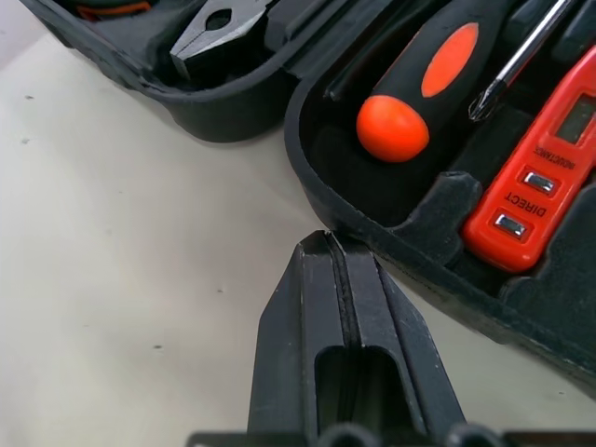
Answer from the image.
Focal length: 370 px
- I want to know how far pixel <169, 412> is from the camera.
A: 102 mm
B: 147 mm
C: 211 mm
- A
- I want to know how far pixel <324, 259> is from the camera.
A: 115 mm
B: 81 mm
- B
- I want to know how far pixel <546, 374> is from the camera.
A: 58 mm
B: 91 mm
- B
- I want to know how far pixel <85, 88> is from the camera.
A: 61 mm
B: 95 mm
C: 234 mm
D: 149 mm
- D
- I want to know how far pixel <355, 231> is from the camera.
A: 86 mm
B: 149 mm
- A
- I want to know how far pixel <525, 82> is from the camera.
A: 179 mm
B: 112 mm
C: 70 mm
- B
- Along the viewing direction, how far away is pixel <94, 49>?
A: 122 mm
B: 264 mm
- A
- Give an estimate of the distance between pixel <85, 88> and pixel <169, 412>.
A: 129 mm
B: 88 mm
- A
